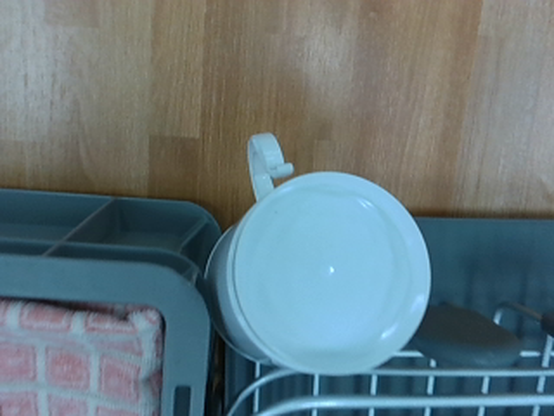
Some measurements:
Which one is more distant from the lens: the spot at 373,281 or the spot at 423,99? The spot at 423,99, by depth.
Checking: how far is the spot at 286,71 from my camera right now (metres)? 0.287 metres from the camera.
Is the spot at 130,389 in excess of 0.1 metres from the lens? yes
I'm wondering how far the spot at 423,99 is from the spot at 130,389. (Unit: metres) They're about 0.209 metres apart.
